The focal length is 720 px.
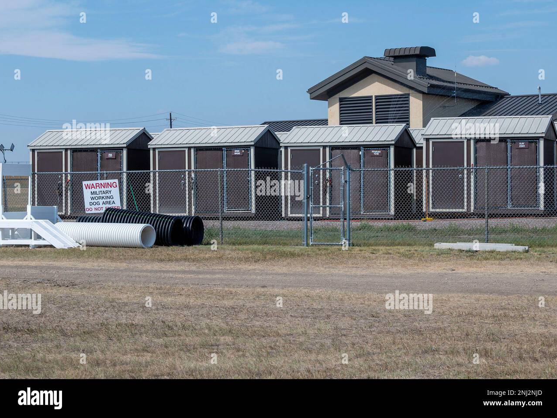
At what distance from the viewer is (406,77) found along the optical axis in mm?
31270

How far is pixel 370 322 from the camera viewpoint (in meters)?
8.15

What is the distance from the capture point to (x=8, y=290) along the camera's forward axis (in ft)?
34.7

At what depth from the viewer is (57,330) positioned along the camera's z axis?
25.3 feet

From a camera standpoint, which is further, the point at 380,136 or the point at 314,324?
the point at 380,136

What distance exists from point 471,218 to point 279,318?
51.1 feet

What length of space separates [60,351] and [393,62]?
1156 inches

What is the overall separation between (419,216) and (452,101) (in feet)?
36.5

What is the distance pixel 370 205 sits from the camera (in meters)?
23.2

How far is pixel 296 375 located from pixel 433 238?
12473mm

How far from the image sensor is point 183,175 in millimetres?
24304

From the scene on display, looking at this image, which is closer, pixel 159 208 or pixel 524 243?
pixel 524 243

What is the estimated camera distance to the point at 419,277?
472 inches

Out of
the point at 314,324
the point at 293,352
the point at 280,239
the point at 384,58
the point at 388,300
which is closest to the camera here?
the point at 293,352

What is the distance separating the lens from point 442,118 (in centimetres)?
2366

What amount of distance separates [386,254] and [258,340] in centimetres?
776

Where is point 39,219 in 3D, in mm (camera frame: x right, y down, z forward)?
(-5894, 253, 17794)

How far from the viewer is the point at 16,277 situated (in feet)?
39.5

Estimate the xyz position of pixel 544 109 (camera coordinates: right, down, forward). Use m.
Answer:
(11.15, -4.16, 30.24)

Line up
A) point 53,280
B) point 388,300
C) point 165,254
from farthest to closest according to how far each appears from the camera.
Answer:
point 165,254, point 53,280, point 388,300

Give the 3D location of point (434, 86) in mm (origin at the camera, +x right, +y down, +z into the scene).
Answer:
(6848, -5347, 31611)

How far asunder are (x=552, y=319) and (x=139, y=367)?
4772 mm

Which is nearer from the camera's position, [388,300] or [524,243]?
[388,300]
